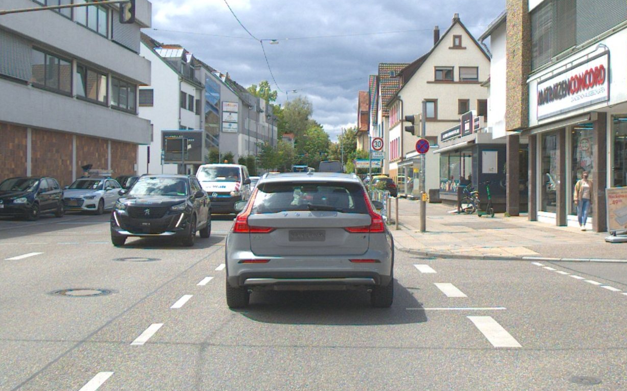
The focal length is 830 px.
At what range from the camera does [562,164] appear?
937 inches

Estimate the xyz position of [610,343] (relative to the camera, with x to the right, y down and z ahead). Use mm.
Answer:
(2592, 1232, 7170)

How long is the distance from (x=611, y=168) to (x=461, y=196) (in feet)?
45.4

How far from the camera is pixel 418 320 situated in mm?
8351

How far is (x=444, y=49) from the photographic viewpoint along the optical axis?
65.9 m

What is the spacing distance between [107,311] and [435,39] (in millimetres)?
67305

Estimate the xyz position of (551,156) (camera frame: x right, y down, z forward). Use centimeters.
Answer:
(797, -125, 2749)

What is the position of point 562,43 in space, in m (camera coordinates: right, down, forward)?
(6.97, -4.07, 22.85)

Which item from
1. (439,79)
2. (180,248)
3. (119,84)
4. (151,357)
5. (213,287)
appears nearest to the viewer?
(151,357)

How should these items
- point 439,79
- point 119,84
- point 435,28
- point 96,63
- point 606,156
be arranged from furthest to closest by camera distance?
point 435,28
point 439,79
point 119,84
point 96,63
point 606,156

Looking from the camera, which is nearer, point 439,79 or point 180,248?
point 180,248

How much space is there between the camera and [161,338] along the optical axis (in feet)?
24.8

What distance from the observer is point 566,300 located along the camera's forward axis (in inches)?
376

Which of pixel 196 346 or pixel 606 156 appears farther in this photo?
pixel 606 156

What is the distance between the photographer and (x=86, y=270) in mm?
13003

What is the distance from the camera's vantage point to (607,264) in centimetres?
1360

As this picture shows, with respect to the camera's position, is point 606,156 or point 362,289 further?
point 606,156

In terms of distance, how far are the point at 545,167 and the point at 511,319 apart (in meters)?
19.9

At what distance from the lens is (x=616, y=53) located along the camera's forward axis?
60.3ft

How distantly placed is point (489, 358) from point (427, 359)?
1.68 feet

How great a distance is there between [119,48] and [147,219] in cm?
3109

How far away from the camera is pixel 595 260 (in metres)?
14.3

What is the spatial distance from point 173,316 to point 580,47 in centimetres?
1617
